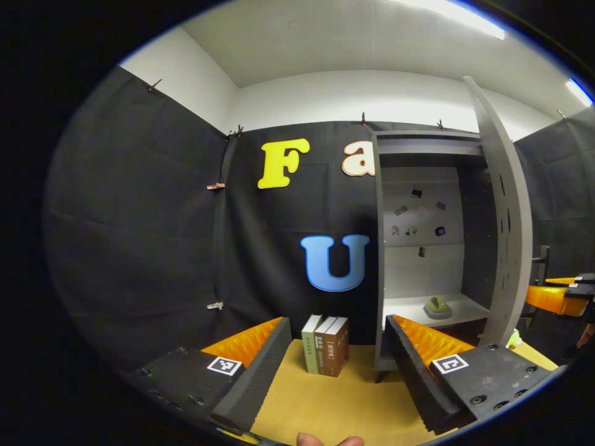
Report the depth value at point (343, 321).
Answer:
0.632 metres
Report the depth value at point (359, 305).
Answer:
0.847 metres
Report the depth value at point (273, 164).
Answer:
1.020 metres
Report the depth value at point (334, 110).
Answer:
1.010 metres
Report the depth value at point (212, 318).
Answer:
0.844 metres
Report the depth value at point (232, 251).
Answer:
0.986 metres
Work out how far point (343, 321) is from point (232, 251).
Answer:
0.658 metres
